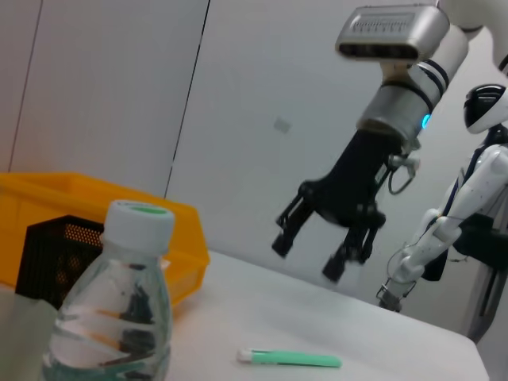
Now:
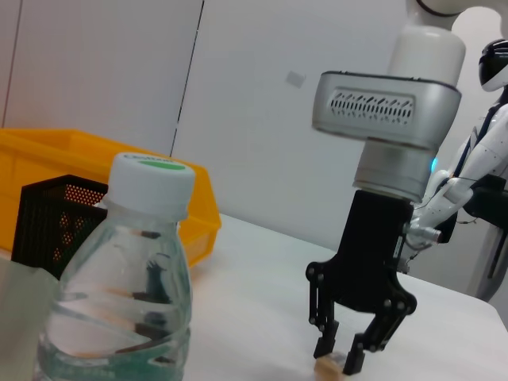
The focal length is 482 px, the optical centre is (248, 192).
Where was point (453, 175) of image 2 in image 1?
[442, 214]
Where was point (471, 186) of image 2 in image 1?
[459, 225]
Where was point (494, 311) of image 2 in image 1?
[472, 345]
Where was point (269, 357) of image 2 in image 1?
out of view
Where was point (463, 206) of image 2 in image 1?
[453, 245]
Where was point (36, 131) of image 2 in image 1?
[39, 175]
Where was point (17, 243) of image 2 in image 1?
[21, 277]
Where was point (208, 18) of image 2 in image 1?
[201, 69]
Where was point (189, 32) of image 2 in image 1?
[184, 81]
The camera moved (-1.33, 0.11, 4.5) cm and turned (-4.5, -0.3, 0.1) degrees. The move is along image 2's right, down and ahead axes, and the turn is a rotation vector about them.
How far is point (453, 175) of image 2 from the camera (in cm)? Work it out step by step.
In image 1: (442, 214)
Lens distortion: small
With the camera's turn undone = (442, 214) rotated by (4.5, 0.3, -0.1) degrees = (445, 176)
Parallax in x = 445 - 453 = -8 px, too small to triangulate
Depth ≈ 201.1 cm
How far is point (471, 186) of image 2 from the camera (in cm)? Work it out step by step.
In image 1: (459, 225)
Lens distortion: small
With the camera's turn undone = (459, 225) rotated by (4.5, 0.3, -0.1) degrees = (462, 187)
Parallax in x = 462 - 471 = -9 px, too small to triangulate
Depth ≈ 182.3 cm
